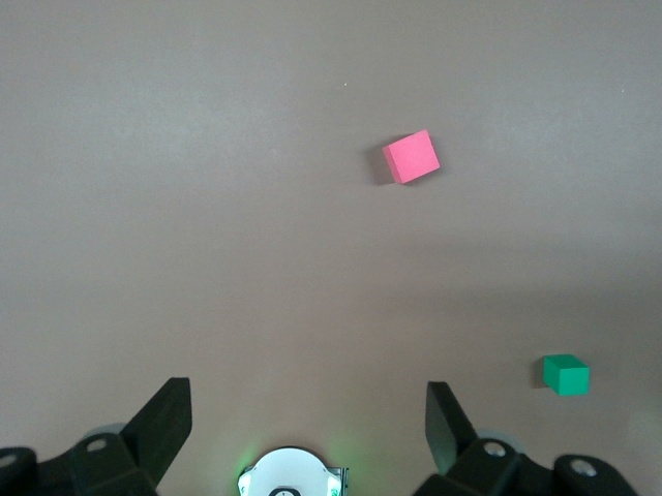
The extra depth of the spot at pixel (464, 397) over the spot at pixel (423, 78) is 102 millimeters.
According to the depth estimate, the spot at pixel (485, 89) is 618 millimeters from the camera.
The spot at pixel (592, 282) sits 680 millimeters from the camera.
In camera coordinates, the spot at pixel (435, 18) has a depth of 598 millimeters.
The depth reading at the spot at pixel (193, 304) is 676 millimeters.
